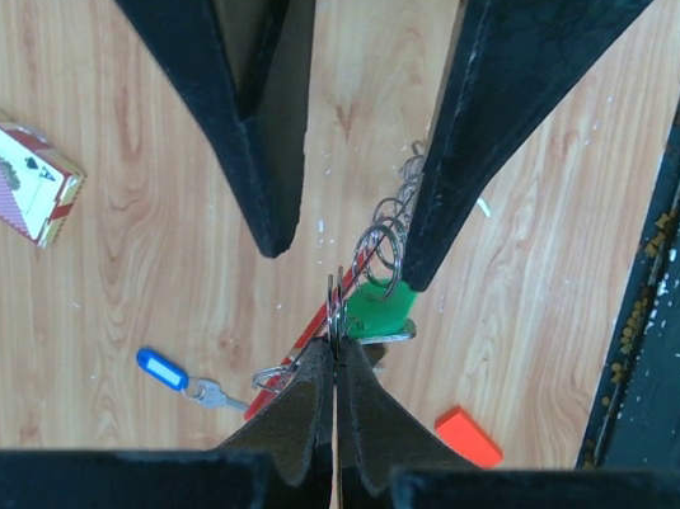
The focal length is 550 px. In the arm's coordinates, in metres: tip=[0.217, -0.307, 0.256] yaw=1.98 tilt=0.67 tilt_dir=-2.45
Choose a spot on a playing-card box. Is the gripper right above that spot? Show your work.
Playing-card box: pixel (8, 169)
Spot straight below the gripper: (414, 222)
Gap right in the image ≈ -0.299 m
Gap up in the image ≈ 0.029 m
Image right, in the arm's axes = (cos(yaw), sin(yaw)) = (cos(1.98), sin(1.98)) = (-0.398, 0.917)
Image up, in the arm's axes = (-sin(yaw), cos(yaw)) = (-0.917, -0.398)
Move = gap right * image right + gap up * image up = -0.299 * (-0.398, 0.917) + 0.029 * (-0.917, -0.398) = (0.092, -0.286) m
New position = tip + move = (0.217, -0.307) + (0.092, -0.286) = (0.309, -0.593) m
Length of the move = sqrt(0.092^2 + (-0.286)^2) = 0.300 m
Lined up (within 0.02 m)? 0.300 >= 0.02, so no
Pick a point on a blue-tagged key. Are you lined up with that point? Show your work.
Blue-tagged key: pixel (154, 362)
Spot straight below the gripper: (414, 222)
Gap right in the image ≈ -0.202 m
Gap up in the image ≈ -0.122 m
Image right, in the arm's axes = (cos(yaw), sin(yaw)) = (cos(1.98), sin(1.98)) = (-0.398, 0.917)
Image up, in the arm's axes = (-sin(yaw), cos(yaw)) = (-0.917, -0.398)
Move = gap right * image right + gap up * image up = -0.202 * (-0.398, 0.917) + (-0.122) * (-0.917, -0.398) = (0.192, -0.137) m
New position = tip + move = (0.217, -0.307) + (0.192, -0.137) = (0.409, -0.444) m
Length of the move = sqrt(0.192^2 + (-0.137)^2) = 0.236 m
Lined up (within 0.02 m)? 0.236 >= 0.02, so no
